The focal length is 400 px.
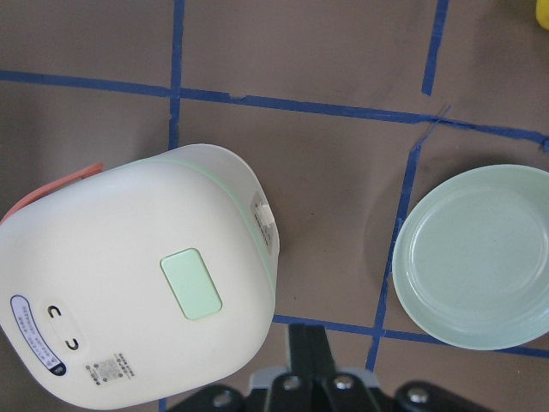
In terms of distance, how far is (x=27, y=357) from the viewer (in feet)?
0.88

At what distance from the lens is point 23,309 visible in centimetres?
25.6

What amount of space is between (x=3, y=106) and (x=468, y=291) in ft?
1.74

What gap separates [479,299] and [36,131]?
50.6 cm

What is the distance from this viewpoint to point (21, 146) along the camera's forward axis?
0.42 m

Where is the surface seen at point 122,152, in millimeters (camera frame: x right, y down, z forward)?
(-166, -54, 418)

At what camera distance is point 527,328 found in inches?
16.54

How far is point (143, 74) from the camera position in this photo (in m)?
0.40

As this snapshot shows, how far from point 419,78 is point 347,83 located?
68 mm

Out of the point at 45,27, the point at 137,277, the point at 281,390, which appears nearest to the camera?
the point at 281,390

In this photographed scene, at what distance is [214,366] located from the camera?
0.26 meters

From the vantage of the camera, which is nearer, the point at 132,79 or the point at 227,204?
the point at 227,204

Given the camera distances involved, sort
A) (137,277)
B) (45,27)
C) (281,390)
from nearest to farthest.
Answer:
1. (281,390)
2. (137,277)
3. (45,27)

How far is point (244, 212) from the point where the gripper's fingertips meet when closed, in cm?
12.5

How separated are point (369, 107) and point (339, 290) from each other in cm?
19.9

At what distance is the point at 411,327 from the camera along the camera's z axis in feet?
1.47

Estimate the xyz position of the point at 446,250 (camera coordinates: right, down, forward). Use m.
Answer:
(0.173, 0.049, 0.412)

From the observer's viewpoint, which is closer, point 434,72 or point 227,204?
point 227,204

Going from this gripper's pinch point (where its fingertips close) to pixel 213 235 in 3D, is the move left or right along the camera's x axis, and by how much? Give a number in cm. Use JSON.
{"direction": "left", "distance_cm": 5.2}

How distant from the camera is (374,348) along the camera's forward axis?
457mm

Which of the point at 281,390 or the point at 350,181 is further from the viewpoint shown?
the point at 350,181

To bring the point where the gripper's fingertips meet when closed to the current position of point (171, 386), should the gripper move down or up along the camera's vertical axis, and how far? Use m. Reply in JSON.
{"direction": "down", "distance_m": 0.065}

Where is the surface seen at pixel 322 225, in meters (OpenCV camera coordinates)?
(0.045, 0.023, 0.423)

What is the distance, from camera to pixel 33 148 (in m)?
0.42

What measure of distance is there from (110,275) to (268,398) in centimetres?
17.1

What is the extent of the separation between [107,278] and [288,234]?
0.22 m

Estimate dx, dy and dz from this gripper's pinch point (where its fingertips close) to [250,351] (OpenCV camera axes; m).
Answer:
(-0.030, 0.040, 0.108)
